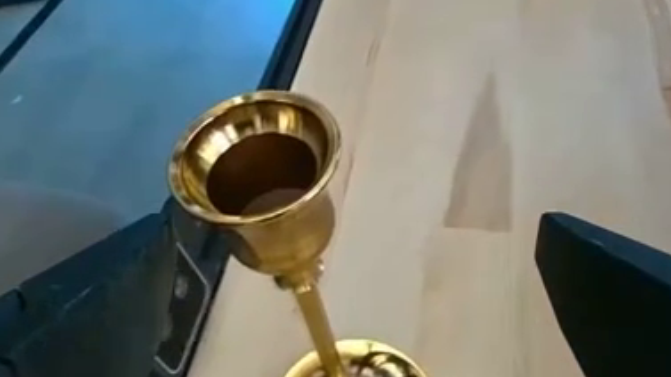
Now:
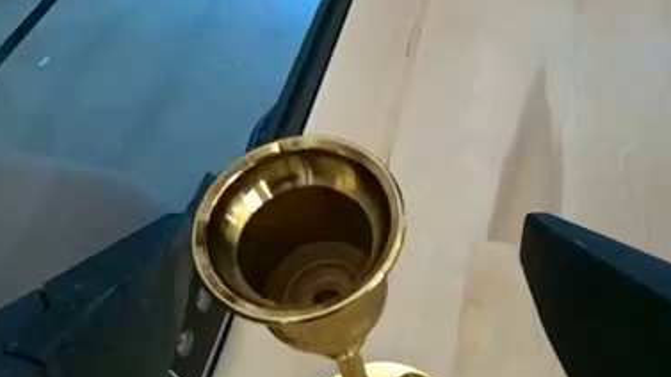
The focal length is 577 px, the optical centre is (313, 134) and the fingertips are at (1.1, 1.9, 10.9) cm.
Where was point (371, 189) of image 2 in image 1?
[313, 126]
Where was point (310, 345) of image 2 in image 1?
[267, 263]
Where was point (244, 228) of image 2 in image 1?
[214, 164]
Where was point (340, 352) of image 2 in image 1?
[299, 282]
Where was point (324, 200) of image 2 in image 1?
[280, 149]
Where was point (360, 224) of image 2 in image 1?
[309, 168]
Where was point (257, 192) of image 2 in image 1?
[224, 135]
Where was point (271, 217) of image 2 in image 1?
[237, 164]
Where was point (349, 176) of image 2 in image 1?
[298, 120]
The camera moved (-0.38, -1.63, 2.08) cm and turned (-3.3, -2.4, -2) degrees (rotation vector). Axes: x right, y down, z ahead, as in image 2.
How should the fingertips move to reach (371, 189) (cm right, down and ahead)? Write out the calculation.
Match in image 1: (313, 126)
Lens distortion: small
Without the rotation = (313, 126) rotated by (3.3, 2.4, 2) degrees = (338, 93)
Disparity in y = 93 - 189 = -96 px
Pixels from centre = 93 - 134 = -41 px
Depth = (focal length * move down - pixels from centre * move ahead) / disparity = (577 * (-1.63) - (-41) * 2.08) / (-96) = (-940.51 - (-85.28)) / (-96) = -855.23 / (-96) = 8.9 cm
Right of the camera = (x - centre x) * depth / focal length = (371 - 313) * 8.9 / 577 = 0.9 cm
Down from the camera = (y - centre y) * depth / focal length = (189 - 134) * 8.9 / 577 = 0.8 cm
From the fingertips = (right, down, depth) - fingertips = (0.9, 0.8, 8.9) - (1.1, 1.9, 10.9) = (-0.2, -1.1, -2.0) cm
Would the fingertips close on that exact spot? maybe
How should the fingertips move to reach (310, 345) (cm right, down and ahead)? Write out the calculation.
Match in image 1: (267, 263)
Lens distortion: small
Without the rotation = (267, 263) rotated by (3.3, 2.4, 2) degrees = (288, 227)
Disparity in y = 227 - 345 = -118 px
Pixels from centre = 227 - 134 = 93 px
Depth = (focal length * move down - pixels from centre * move ahead) / disparity = (577 * (-1.63) - 93 * 2.08) / (-118) = (-940.51 - 193.44) / (-118) = -1133.95 / (-118) = 9.6 cm
Right of the camera = (x - centre x) * depth / focal length = (310 - 313) * 9.6 / 577 = 0.0 cm
Down from the camera = (y - centre y) * depth / focal length = (345 - 134) * 9.6 / 577 = 3.5 cm
From the fingertips = (right, down, depth) - fingertips = (0.0, 3.5, 9.6) - (1.1, 1.9, 10.9) = (-1.1, 1.6, -1.3) cm
Would the fingertips close on that exact spot? maybe
